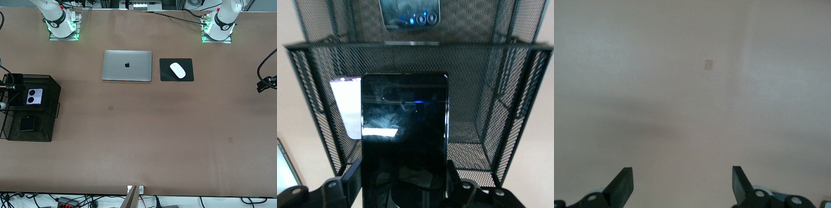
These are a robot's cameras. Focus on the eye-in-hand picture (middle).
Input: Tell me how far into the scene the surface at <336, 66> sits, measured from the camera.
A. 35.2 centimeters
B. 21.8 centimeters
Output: B
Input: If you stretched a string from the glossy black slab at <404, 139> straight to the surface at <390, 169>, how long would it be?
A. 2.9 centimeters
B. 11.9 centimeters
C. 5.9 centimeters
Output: A
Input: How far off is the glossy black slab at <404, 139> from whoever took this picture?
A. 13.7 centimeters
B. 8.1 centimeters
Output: A
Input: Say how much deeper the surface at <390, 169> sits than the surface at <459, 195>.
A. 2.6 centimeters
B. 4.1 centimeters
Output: B
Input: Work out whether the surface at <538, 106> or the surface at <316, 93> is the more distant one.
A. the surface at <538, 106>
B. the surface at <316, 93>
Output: A
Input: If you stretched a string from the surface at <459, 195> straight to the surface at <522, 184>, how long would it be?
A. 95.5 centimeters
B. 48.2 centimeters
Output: B
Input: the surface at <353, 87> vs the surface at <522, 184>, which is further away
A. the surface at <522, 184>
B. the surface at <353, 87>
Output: A
